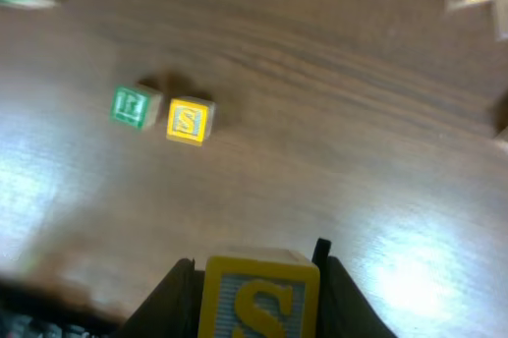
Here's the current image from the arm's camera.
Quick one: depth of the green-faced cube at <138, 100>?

Around 26.3 centimetres.

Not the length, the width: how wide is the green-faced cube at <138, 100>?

I'd estimate 3.8 centimetres.

